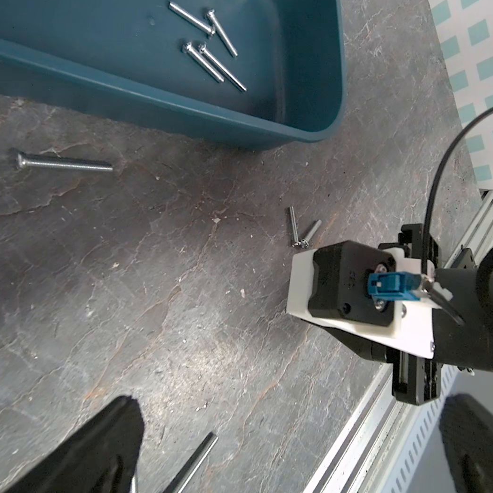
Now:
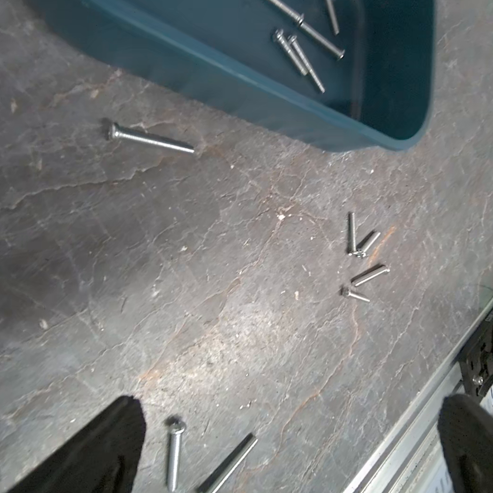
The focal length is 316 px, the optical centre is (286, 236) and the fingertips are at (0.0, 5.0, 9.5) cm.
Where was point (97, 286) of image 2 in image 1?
[25, 316]
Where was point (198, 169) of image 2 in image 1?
[121, 185]
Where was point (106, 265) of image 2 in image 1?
[32, 294]
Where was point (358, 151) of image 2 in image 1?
[289, 146]
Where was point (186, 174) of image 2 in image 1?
[108, 192]
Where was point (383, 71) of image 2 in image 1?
[299, 68]
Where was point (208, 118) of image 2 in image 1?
[125, 134]
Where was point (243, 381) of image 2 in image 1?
[196, 383]
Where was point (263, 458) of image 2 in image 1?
[227, 454]
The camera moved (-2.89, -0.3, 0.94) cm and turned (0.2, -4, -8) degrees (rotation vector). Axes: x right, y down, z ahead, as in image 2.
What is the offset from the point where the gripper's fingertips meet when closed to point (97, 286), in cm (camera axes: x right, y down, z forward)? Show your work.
In image 1: (25, 316)
Lens distortion: small
Without the rotation = (25, 316) rotated by (-0.2, 4, 8) degrees = (52, 279)
Parallax in x = 52 − 97 = -45 px
Pixels from centre = 52 − 286 = -234 px
Depth = (focal length × move right − pixels from centre × move ahead) ÷ parallax = (316 × (-2.89) − (-234) × 0.94) ÷ (-45) = (-913.24 − (-219.96)) ÷ (-45) = -693.28 ÷ (-45) = 15.4 cm
Right of the camera = (x − centre x) × depth ÷ focal length = (97 − 286) × 15.4 ÷ 316 = -9.2 cm
Down from the camera = (y − centre y) × depth ÷ focal length = (286 − 236) × 15.4 ÷ 316 = 2.4 cm
Offset = (right, down, depth) − fingertips = (-9.2, 2.4, 15.4) − (0.0, 5.0, 9.5) = (-9.2, -2.6, 5.9) cm
Between the fingers? no
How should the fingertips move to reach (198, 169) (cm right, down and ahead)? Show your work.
In image 1: (121, 185)
Lens distortion: small
Without the rotation = (121, 185) rotated by (-0.2, 4, 8) degrees = (156, 168)
Parallax in x = 156 − 198 = -42 px
Pixels from centre = 156 − 286 = -130 px
Depth = (focal length × move right − pixels from centre × move ahead) ÷ parallax = (316 × (-2.89) − (-130) × 0.94) ÷ (-42) = (-913.24 − (-122.2)) ÷ (-42) = -791.04 ÷ (-42) = 18.8 cm
Right of the camera ≈ -5.2 cm
Down from the camera ≈ -3.8 cm
Offset = (right, down, depth) − fingertips = (-5.2, -3.8, 18.8) − (0.0, 5.0, 9.5) = (-5.2, -8.8, 9.3) cm
Between the fingers? no
